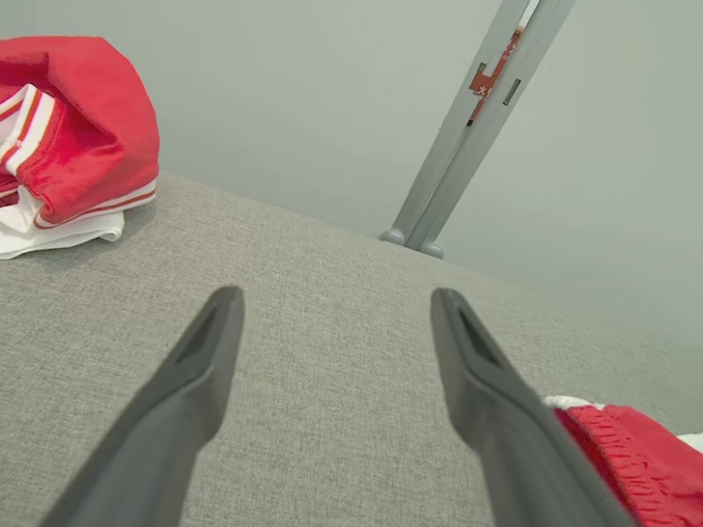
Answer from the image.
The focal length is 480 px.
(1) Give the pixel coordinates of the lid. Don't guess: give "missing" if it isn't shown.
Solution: missing
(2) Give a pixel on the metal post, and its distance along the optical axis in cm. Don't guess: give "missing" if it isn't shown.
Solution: [486, 99], 63.8 cm
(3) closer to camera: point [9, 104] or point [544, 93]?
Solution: Point [9, 104], it seems.
